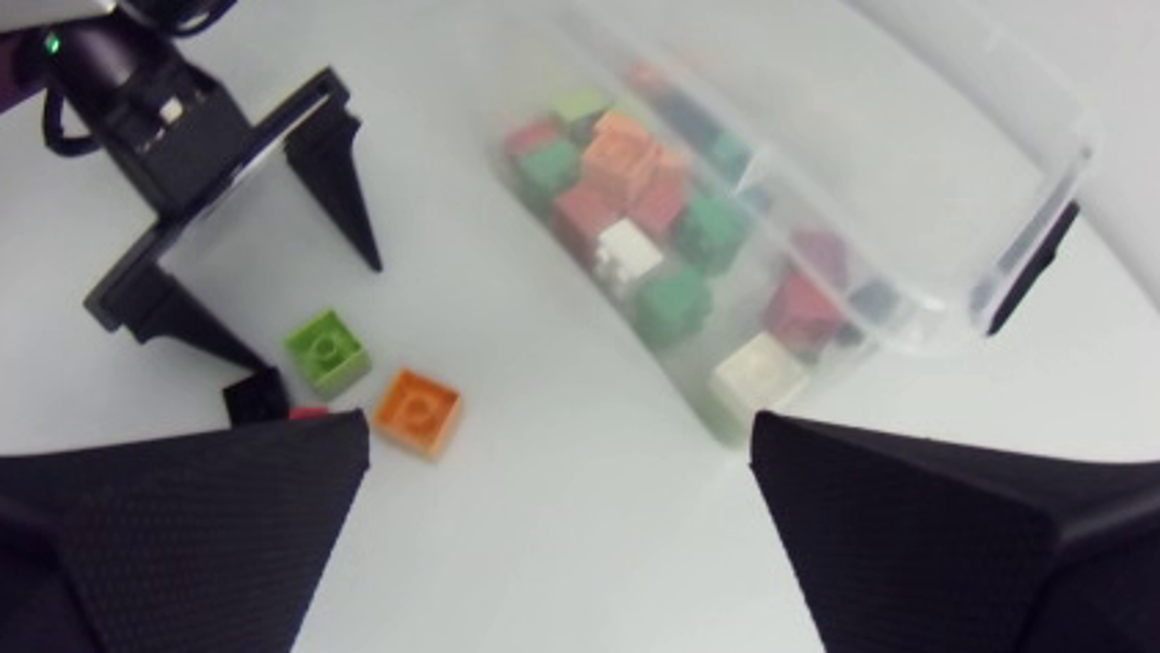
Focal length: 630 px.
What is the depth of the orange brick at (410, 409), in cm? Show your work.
Real span: about 3.6 cm
Endpoints: (381, 394), (450, 429)
Apparent span = sqrt((450 - 381)^2 + (429 - 394)^2) = 77 px
Depth = focal length * real span / apparent span = 630 * 3.6 / 77 = 29.5 cm
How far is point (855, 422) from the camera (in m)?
0.300
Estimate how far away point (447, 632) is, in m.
0.232
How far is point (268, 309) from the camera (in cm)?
32.1
